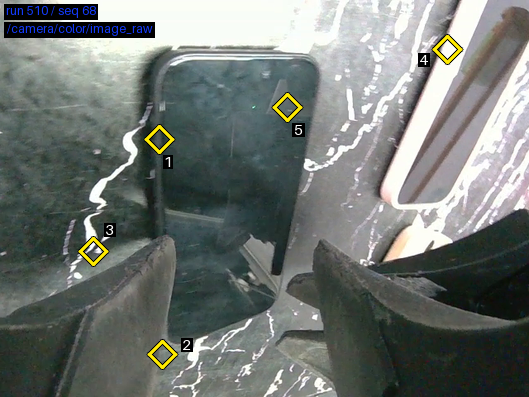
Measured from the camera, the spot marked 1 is 12.7cm away.
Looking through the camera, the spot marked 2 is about 19.3cm away.
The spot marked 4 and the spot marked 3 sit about 20.4cm from each other.
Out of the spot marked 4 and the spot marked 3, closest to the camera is the spot marked 3.
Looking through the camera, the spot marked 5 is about 15.1cm away.
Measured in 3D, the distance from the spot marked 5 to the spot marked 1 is 5.5cm.
